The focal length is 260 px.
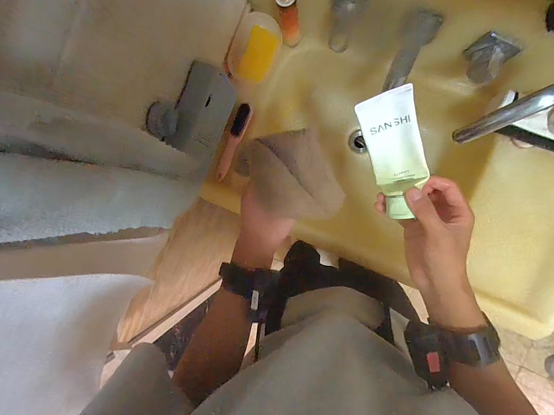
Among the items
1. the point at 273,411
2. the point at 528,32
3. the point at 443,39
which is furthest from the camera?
the point at 443,39

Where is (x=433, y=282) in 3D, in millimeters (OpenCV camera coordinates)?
(181, 87, 306)

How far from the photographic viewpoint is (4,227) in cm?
18.7

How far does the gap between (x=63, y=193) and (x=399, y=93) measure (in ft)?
1.09

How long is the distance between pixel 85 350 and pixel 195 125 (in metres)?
0.39

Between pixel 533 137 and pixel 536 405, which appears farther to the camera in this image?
pixel 536 405

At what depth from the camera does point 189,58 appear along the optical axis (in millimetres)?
456

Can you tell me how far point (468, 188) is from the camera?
573 millimetres

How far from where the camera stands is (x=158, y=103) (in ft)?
1.39

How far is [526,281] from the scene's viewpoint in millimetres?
526

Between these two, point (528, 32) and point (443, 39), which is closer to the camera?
point (528, 32)

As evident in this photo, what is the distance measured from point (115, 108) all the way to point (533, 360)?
1834 millimetres

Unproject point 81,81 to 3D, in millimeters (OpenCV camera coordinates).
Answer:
(-217, -139, 293)

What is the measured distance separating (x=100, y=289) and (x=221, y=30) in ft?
1.59

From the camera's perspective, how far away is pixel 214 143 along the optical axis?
1.820 feet

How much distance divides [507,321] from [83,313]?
29.23 inches

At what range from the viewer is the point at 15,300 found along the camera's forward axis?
0.24 m

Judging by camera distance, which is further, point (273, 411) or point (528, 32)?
point (528, 32)

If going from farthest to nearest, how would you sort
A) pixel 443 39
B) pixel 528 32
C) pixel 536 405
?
pixel 536 405
pixel 443 39
pixel 528 32

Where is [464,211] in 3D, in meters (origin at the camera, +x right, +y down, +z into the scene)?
(0.215, 0.005, 0.303)

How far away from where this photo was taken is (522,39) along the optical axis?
1.451 ft

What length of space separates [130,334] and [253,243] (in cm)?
47.8

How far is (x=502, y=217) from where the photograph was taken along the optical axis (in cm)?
55.9
